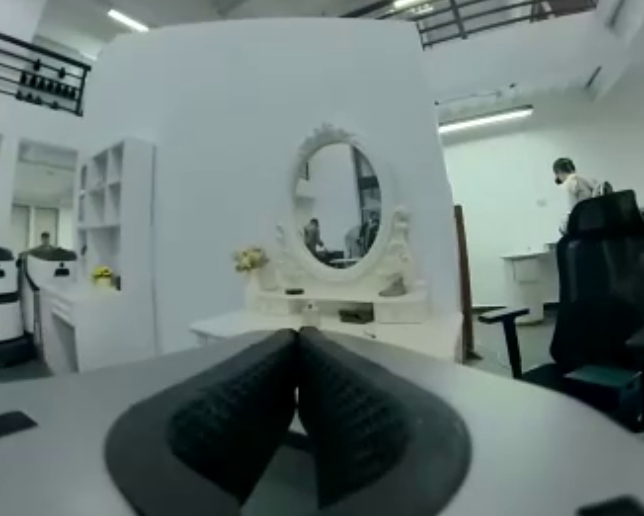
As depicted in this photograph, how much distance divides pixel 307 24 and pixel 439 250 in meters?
1.38

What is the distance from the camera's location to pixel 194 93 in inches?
69.99

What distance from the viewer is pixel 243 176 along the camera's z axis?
5.213ft

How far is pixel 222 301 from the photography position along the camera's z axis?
1724mm

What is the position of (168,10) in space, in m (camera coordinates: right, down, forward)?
(-2.912, -4.547, 3.982)

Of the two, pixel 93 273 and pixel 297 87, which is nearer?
pixel 297 87

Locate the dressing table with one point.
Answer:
(291, 323)

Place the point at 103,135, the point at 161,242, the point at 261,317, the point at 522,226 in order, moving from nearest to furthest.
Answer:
1. the point at 261,317
2. the point at 161,242
3. the point at 103,135
4. the point at 522,226

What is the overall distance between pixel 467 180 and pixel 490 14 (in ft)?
6.42

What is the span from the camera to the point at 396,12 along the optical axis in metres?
2.75

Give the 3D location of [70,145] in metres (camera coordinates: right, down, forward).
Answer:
(-3.131, -1.233, 2.808)

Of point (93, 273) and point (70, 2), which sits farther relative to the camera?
point (70, 2)

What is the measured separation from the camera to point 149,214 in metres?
2.05

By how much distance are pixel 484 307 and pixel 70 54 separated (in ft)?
26.84

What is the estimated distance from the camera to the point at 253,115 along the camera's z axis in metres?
1.53

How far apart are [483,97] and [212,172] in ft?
10.42

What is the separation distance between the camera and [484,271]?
3.54 meters

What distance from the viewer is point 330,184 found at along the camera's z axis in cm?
135.7
